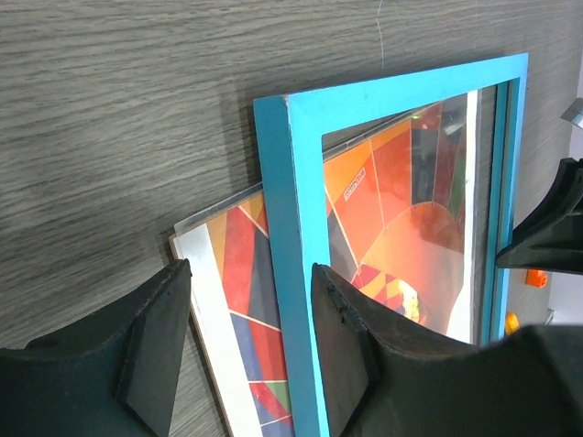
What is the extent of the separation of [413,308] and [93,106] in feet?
0.947

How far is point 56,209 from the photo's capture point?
124 mm

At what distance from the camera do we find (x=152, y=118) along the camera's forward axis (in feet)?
0.473

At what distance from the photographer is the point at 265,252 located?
0.643 ft

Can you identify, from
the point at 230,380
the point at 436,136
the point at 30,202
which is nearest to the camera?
the point at 30,202

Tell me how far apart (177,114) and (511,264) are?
16.05 inches

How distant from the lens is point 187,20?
148mm

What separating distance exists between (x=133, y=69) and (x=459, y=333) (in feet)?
1.338

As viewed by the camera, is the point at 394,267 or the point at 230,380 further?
the point at 394,267

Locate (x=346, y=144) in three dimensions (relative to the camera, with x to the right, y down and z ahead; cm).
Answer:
(3.1, -4.2, 22.8)

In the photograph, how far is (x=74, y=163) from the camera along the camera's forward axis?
0.126m

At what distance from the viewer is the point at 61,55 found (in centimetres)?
11.8

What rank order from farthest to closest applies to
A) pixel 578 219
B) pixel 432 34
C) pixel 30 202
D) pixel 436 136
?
pixel 578 219 > pixel 436 136 > pixel 432 34 > pixel 30 202

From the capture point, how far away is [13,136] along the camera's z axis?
0.366 ft

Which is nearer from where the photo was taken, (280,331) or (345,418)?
(345,418)

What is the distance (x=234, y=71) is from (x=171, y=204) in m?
0.064

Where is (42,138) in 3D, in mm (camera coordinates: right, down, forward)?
(-79, -25, 118)

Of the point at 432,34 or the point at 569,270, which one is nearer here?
the point at 432,34

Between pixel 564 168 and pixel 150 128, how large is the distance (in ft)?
1.413

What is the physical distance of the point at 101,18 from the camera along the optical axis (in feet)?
0.410

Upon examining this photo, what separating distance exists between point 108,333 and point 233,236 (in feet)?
0.345

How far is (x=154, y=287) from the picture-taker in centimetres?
10.8

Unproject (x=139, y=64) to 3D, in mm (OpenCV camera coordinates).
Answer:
(-54, -55, 137)
